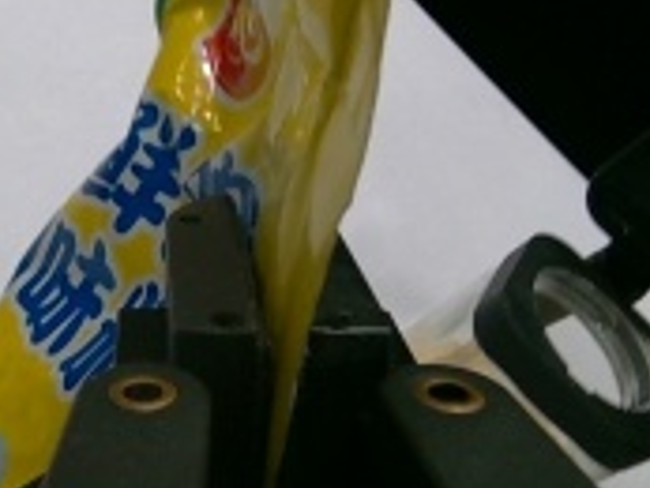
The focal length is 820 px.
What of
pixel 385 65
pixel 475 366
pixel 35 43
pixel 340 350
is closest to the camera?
pixel 340 350

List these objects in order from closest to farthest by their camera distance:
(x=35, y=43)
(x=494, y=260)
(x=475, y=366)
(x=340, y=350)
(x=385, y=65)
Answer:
(x=340, y=350), (x=475, y=366), (x=35, y=43), (x=494, y=260), (x=385, y=65)

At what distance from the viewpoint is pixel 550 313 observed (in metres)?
0.32

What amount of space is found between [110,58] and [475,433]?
0.33 metres

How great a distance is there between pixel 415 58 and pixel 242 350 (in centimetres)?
49.2

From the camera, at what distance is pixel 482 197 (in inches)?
19.51

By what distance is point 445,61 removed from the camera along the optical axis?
573 millimetres

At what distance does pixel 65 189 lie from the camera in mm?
306

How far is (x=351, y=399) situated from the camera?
0.279ft

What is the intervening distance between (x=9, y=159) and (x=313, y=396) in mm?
248

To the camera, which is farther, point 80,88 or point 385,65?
point 385,65

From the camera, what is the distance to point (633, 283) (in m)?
0.34

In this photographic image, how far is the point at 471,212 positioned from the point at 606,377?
0.569 feet

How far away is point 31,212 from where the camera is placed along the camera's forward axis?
289 mm

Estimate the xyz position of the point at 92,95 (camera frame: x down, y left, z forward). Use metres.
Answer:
(-0.065, 0.101, 0.345)

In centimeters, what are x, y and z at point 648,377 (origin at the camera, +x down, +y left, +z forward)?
(4.8, -11.2, 31.7)

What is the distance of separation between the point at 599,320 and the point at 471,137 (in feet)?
0.73

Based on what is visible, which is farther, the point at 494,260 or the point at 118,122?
the point at 494,260

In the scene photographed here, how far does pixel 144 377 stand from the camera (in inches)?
2.97

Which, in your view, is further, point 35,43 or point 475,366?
point 35,43

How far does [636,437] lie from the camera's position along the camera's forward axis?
285 mm

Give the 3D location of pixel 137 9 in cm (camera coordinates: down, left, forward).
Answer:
(-11.8, 9.4, 40.1)

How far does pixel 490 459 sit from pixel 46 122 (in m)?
0.29
